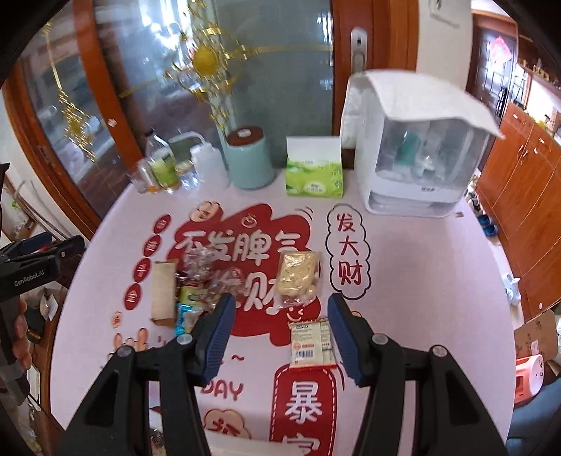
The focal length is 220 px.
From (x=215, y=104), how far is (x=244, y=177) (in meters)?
0.21

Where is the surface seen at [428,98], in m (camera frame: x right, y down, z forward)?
(0.223, -0.217, 0.213)

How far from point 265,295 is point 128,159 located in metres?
0.64

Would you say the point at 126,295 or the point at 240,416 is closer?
the point at 240,416

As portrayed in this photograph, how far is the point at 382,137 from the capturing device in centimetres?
28.7

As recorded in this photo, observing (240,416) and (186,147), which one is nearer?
(240,416)

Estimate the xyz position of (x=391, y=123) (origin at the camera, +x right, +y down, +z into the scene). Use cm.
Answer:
(17.3, -18.4, 26.8)

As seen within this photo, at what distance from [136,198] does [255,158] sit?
0.43 m

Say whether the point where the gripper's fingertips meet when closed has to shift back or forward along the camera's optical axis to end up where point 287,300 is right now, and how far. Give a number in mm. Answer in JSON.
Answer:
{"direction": "forward", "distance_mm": 200}

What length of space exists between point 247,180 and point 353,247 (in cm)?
28.8

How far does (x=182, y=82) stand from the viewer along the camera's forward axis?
1.255 ft

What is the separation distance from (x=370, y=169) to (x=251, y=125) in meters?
0.30

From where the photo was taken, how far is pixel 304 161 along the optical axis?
0.45 meters

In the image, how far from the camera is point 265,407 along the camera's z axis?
244 mm

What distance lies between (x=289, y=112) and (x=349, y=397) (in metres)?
0.60

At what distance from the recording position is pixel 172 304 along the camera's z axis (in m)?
0.33

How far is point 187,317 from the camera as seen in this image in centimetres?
31.2

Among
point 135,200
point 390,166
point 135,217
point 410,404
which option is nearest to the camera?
point 410,404

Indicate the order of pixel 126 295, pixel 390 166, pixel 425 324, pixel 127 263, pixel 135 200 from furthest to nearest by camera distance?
pixel 135 200, pixel 127 263, pixel 126 295, pixel 390 166, pixel 425 324

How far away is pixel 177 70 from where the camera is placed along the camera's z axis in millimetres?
353

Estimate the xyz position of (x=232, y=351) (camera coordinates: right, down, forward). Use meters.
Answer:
(-0.077, 0.174, 0.300)

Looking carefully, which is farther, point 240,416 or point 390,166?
point 390,166

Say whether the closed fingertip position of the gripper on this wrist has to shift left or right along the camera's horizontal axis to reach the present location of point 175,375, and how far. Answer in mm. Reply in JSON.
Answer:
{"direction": "left", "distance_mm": 37}

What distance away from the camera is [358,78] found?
277 millimetres

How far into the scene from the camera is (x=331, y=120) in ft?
1.54

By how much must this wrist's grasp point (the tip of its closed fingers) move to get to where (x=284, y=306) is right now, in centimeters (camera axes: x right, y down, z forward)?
(0.3, 7.0, 21.0)

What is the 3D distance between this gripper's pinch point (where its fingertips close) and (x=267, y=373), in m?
0.22
